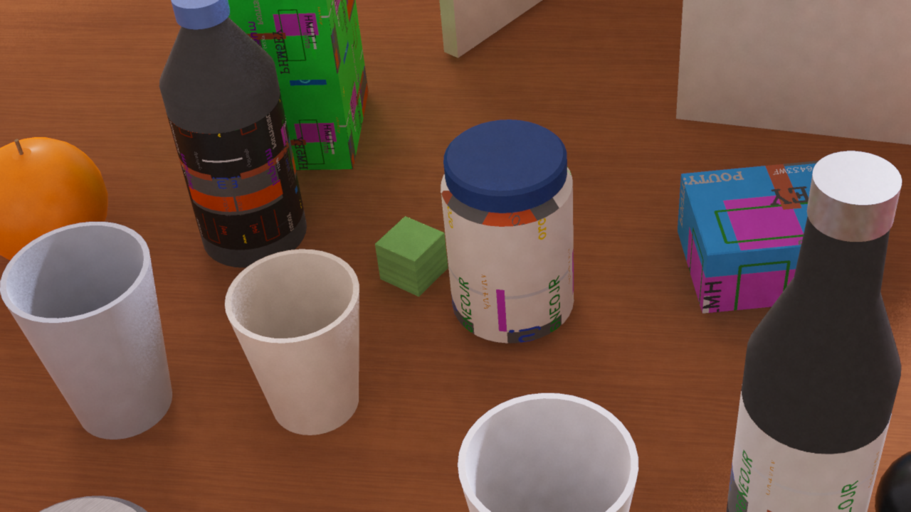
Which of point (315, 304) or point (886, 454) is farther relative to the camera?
point (315, 304)

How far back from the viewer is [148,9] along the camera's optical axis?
3.323ft

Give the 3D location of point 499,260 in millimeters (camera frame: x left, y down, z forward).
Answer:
(-24, 2, 656)

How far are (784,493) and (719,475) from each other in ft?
0.376

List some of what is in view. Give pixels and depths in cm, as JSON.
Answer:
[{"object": "jar", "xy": [509, 230], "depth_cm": 64.2}, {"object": "cup", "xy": [103, 342], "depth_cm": 61.5}]

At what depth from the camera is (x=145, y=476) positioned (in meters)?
0.653

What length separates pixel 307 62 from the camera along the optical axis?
0.779m

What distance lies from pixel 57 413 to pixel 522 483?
279 millimetres

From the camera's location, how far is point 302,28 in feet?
2.502

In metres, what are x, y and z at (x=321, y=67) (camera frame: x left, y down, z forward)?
(0.084, -0.118, 0.782)

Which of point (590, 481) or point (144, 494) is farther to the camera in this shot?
point (144, 494)

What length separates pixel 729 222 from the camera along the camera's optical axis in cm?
69.9

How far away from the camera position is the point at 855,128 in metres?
0.817

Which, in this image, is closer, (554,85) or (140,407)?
(140,407)

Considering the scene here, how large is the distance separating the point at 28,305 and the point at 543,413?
280mm

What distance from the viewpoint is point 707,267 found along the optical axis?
0.688 meters

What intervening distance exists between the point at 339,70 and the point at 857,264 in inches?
16.81

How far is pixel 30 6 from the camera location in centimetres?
103.0
